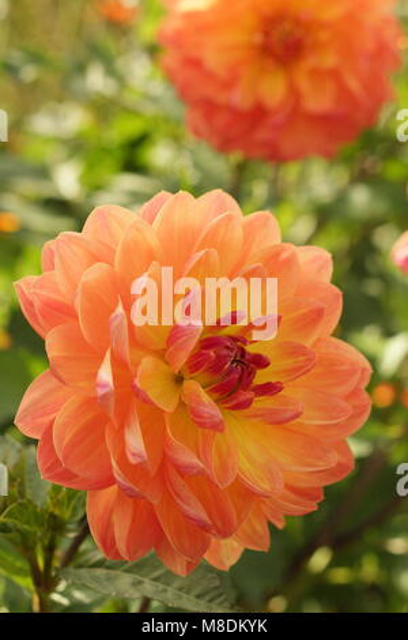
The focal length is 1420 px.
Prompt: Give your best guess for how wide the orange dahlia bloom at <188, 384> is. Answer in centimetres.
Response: Roughly 10.5cm.

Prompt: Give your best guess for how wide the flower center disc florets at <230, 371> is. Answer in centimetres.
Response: Roughly 2.5cm.

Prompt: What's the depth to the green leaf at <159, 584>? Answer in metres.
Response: Depth: 0.431m.

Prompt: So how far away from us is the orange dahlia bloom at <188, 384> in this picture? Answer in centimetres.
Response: Approximately 41.5cm.

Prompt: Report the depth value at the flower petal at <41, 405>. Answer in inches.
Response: 15.7in.

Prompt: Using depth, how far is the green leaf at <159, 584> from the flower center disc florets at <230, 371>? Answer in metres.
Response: I get 0.072m.

